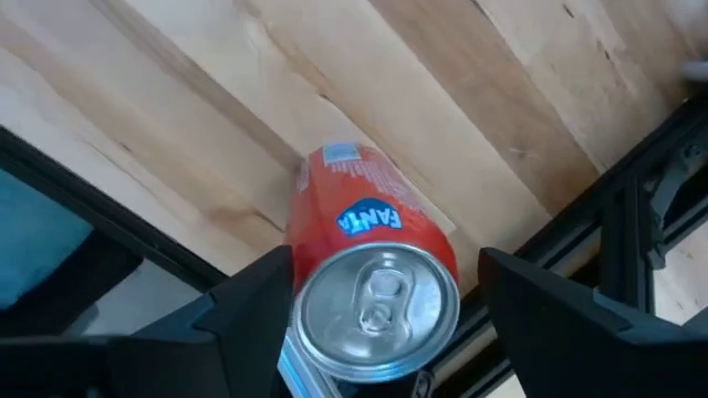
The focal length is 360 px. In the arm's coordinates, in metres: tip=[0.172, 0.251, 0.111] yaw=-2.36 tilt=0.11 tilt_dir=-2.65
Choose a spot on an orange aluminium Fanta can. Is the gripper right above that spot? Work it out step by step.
Orange aluminium Fanta can: pixel (371, 265)
Spot straight below the gripper: (395, 260)
Offset right in the image: about -0.008 m
Offset up in the image: about -0.001 m
Image right, in the arm's axes = (cos(yaw), sin(yaw)) = (cos(-2.36), sin(-2.36)) = (-0.710, -0.704)
Image up, in the arm's axes = (-sin(yaw), cos(yaw)) = (0.704, -0.710)
Move = offset right * image right + offset up * image up = -0.008 * (-0.710, -0.704) + (-0.001) * (0.704, -0.710) = (0.005, 0.006) m
Target = tip + move = (0.172, 0.251) + (0.005, 0.006) = (0.177, 0.257) m
Length of the move = sqrt(0.005^2 + 0.006^2) = 0.008 m
Lined up (within 0.02 m)? 0.008 < 0.02, so yes
